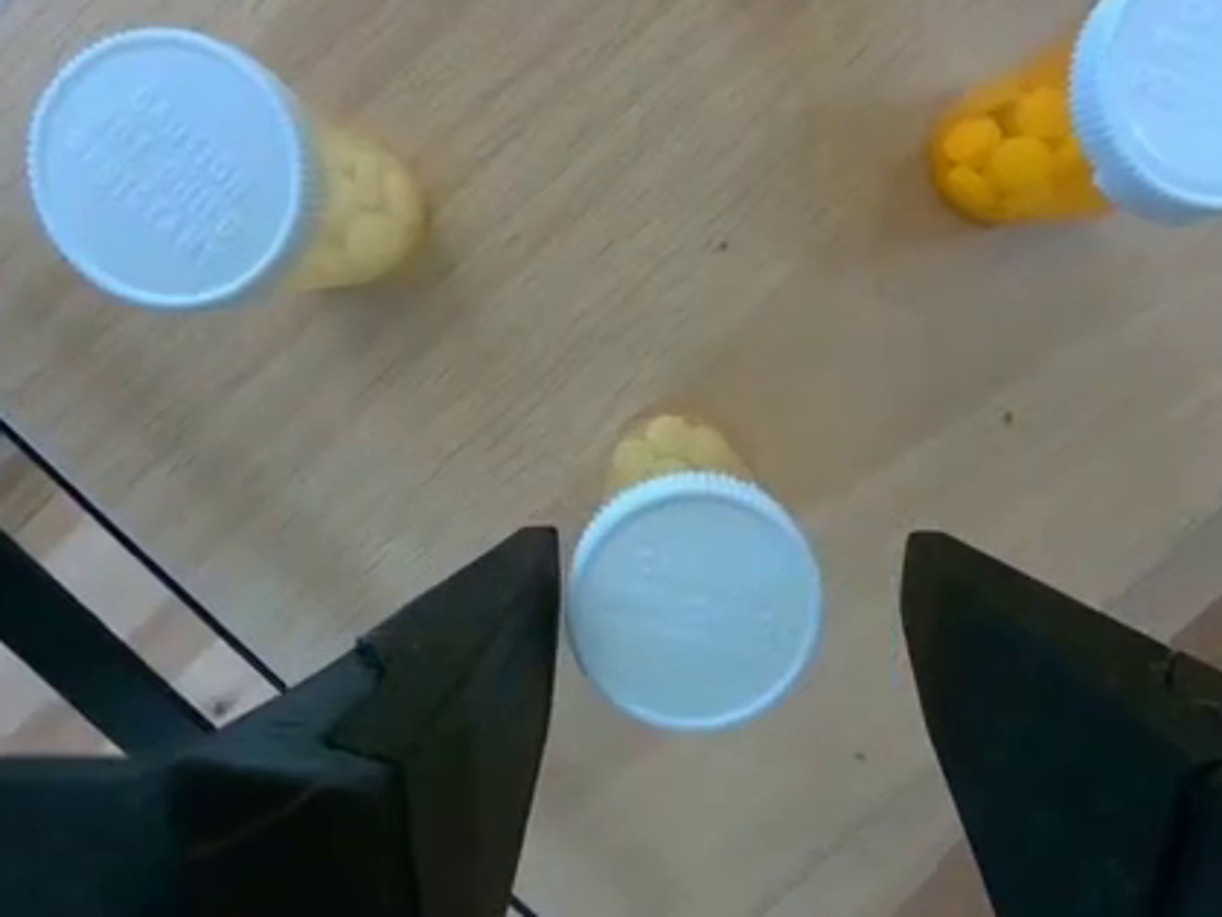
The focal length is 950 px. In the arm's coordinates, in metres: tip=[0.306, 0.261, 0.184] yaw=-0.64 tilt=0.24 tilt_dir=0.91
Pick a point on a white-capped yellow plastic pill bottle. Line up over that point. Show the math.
White-capped yellow plastic pill bottle: pixel (693, 589)
Going straight down, the gripper lands at: (750, 577)
Error right in the picture ≈ -0.007 m
Error up in the picture ≈ 0.003 m
Picture right, in the arm's axes = (cos(yaw), sin(yaw)) = (cos(-0.64), sin(-0.64)) = (0.802, -0.597)
Picture up, in the arm's axes = (-sin(yaw), cos(yaw)) = (0.597, 0.802)
Move = error right × picture right + error up × picture up = -0.007 × (0.802, -0.597) + 0.003 × (0.597, 0.802) = (-0.004, 0.007) m
Goal = tip + move = (0.306, 0.261) + (-0.004, 0.007) = (0.302, 0.268) m
Distance to move = √((-0.004)² + 0.007²) = 0.008 m
Lined up to begin with (within 0.02 m)? 0.008 < 0.02, so yes
